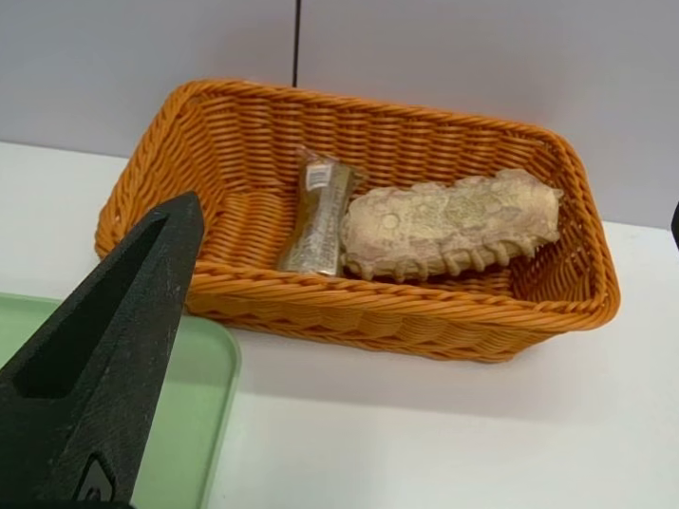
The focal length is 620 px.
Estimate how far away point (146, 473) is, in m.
0.327
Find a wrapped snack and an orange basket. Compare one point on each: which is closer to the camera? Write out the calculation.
Wrapped snack: pixel (318, 214), depth ~ 41.4 cm
Orange basket: pixel (569, 310), depth ~ 33.5 cm
Compare the depths: 33.5 < 41.4
Closer to the camera: orange basket
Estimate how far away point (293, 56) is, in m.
0.446
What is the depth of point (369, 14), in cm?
42.1
